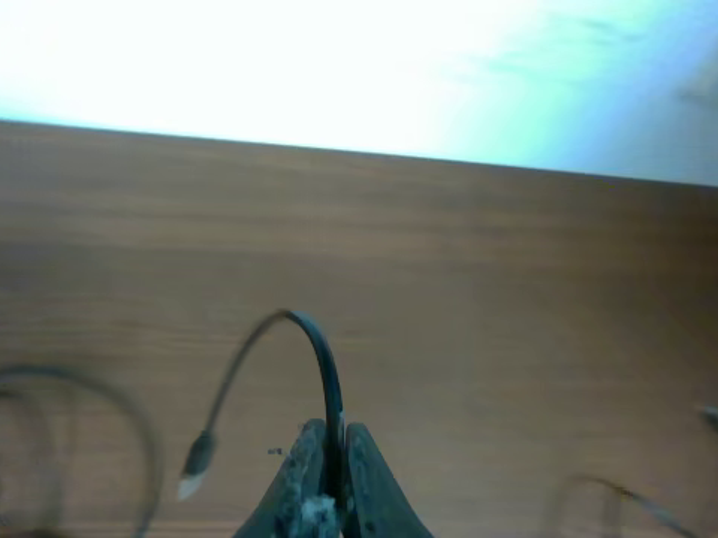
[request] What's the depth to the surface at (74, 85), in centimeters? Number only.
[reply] 46.1
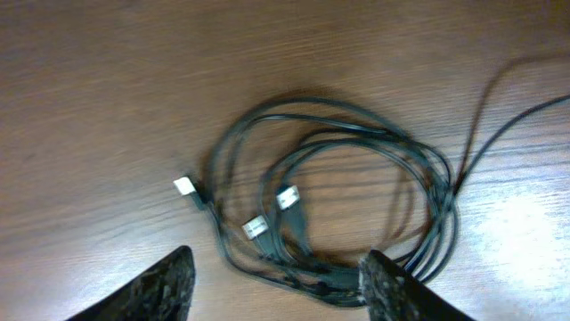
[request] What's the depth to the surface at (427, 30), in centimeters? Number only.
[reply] 17.4
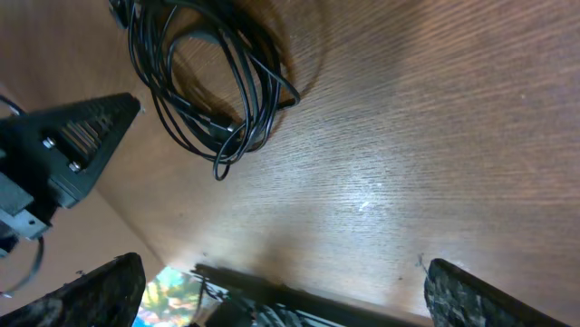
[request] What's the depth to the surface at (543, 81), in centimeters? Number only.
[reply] 11.0
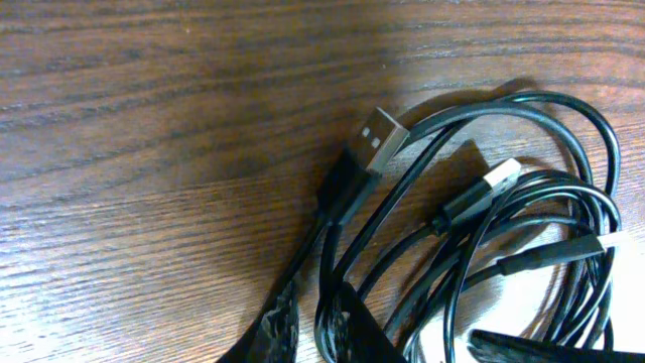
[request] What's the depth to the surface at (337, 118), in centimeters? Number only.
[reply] 8.9
